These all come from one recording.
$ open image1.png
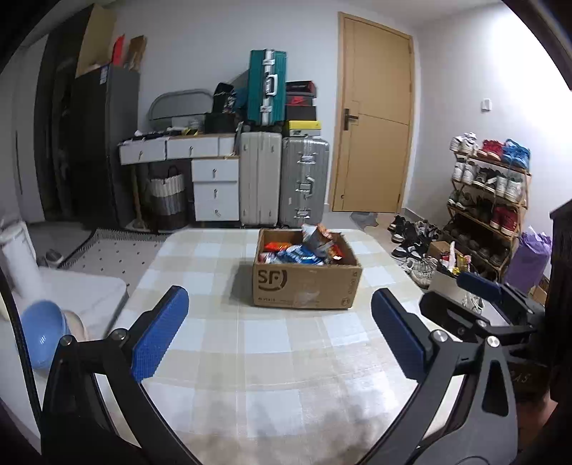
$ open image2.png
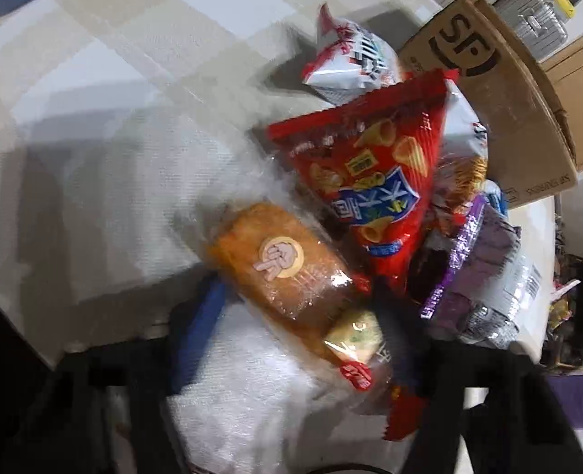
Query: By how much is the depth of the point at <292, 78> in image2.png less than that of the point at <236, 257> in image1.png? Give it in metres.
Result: 0.49
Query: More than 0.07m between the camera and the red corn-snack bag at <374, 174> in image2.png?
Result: yes
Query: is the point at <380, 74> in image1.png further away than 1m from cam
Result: yes
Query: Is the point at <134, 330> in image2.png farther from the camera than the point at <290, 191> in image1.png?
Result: no
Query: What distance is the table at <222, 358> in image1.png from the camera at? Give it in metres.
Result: 0.34
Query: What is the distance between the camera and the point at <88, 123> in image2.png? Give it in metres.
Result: 0.13
